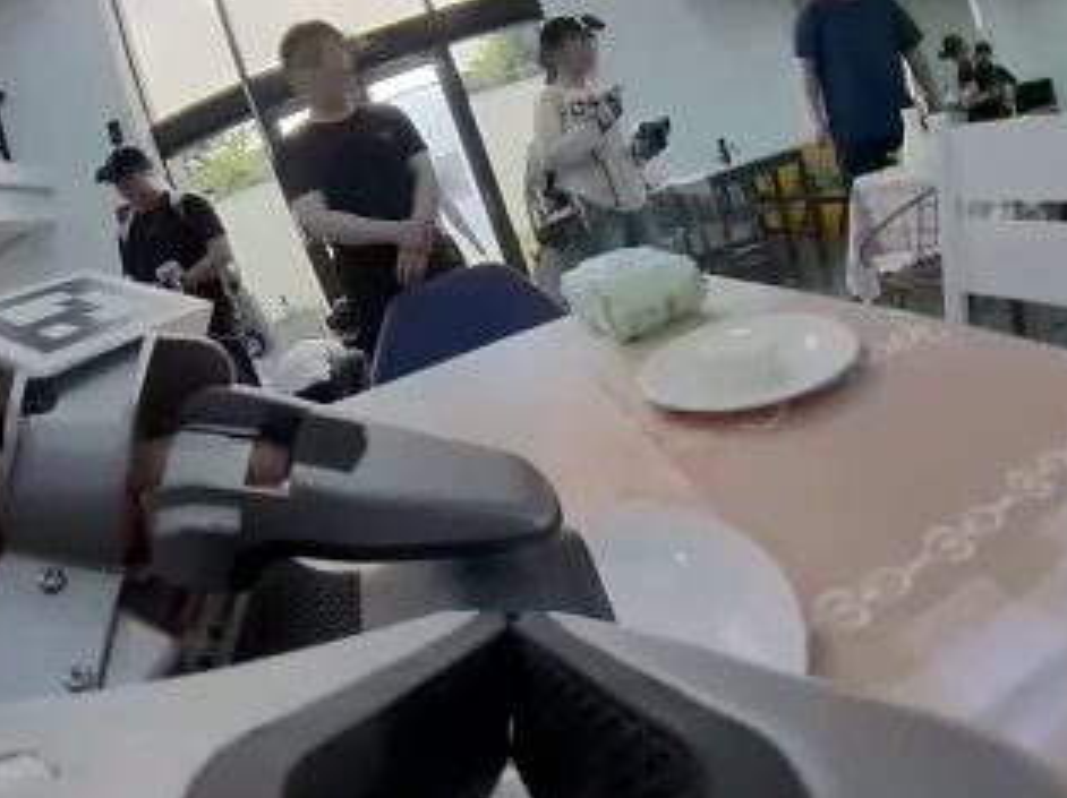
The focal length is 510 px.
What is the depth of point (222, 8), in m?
3.465
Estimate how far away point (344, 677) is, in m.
0.076
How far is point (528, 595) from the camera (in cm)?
12.2
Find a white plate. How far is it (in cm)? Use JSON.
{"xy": [759, 358], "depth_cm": 32.3}
